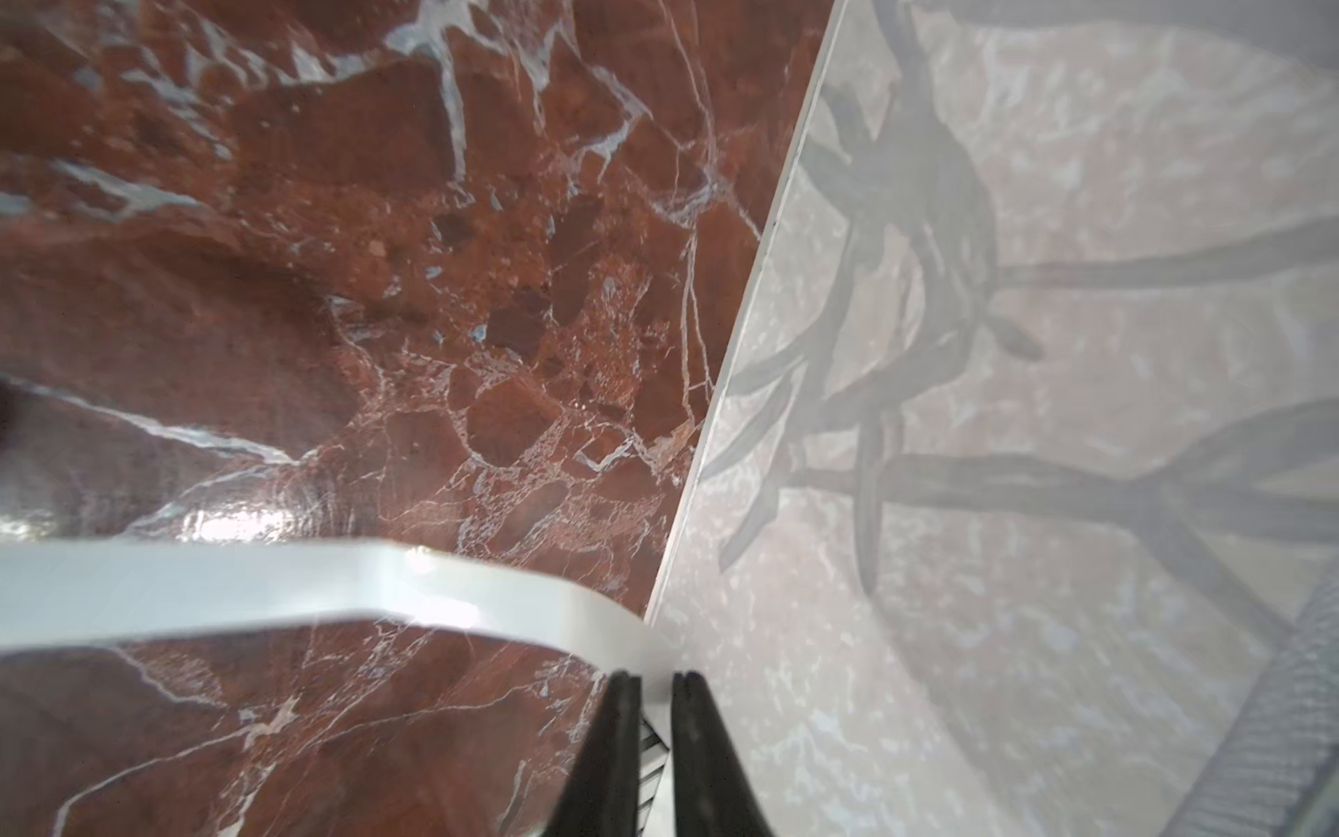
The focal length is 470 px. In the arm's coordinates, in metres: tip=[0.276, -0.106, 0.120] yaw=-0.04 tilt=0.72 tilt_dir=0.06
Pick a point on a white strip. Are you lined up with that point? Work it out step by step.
White strip: pixel (127, 573)
Going straight down, the gripper lands at: (453, 469)
Offset right in the image ≈ -0.085 m
Offset up in the image ≈ 0.001 m
Image right, in the arm's axes = (cos(yaw), sin(yaw)) = (cos(-0.04), sin(-0.04)) = (0.999, -0.040)
Image up, in the arm's axes = (-sin(yaw), cos(yaw)) = (0.040, 0.999)
Move = offset right × image right + offset up × image up = -0.085 × (0.999, -0.040) + 0.001 × (0.040, 0.999) = (-0.085, 0.004) m
Target = tip + move = (0.276, -0.106) + (-0.085, 0.004) = (0.191, -0.102) m
Distance to move = √((-0.085)² + 0.004²) = 0.085 m
Lined up (within 0.02 m)? 0.085 ≥ 0.02, so no
